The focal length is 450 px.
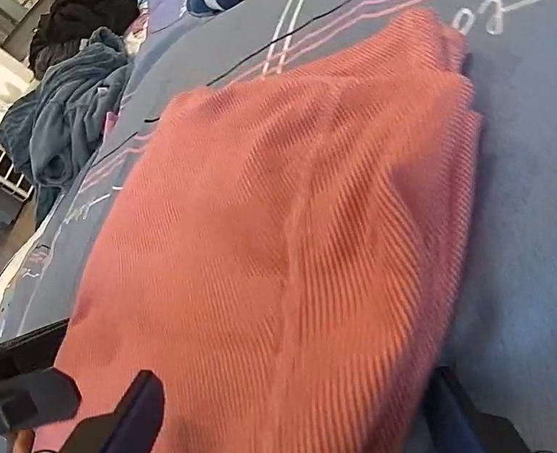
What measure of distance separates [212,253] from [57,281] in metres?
0.267

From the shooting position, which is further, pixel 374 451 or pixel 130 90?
pixel 130 90

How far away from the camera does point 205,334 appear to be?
14.0cm

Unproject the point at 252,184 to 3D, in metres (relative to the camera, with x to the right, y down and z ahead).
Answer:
(-0.009, -0.015, 0.159)

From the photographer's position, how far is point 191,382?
0.431ft

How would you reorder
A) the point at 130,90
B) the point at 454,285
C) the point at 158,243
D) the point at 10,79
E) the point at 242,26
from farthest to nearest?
the point at 10,79 → the point at 130,90 → the point at 242,26 → the point at 158,243 → the point at 454,285

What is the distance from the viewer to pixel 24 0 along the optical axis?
3.166 meters

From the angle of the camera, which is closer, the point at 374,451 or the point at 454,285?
the point at 374,451

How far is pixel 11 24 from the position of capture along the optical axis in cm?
315.8

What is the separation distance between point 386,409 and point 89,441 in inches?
2.59

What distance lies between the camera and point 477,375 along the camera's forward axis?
99 millimetres

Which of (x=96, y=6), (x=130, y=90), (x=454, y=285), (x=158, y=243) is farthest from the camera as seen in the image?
(x=96, y=6)

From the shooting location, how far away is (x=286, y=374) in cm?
10.6

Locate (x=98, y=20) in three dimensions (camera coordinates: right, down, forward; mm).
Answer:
(-541, -626, 1158)

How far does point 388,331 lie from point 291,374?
1.04 inches

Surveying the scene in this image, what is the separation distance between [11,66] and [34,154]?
7.560ft

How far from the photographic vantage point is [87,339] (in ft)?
0.608

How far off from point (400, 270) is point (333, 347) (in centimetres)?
2.5

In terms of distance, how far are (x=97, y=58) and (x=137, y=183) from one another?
0.966 m

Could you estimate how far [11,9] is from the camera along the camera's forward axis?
312.5cm

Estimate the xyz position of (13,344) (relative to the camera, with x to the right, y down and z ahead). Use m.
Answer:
(-0.142, 0.060, 0.200)

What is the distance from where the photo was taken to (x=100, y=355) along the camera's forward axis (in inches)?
6.81

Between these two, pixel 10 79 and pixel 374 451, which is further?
pixel 10 79
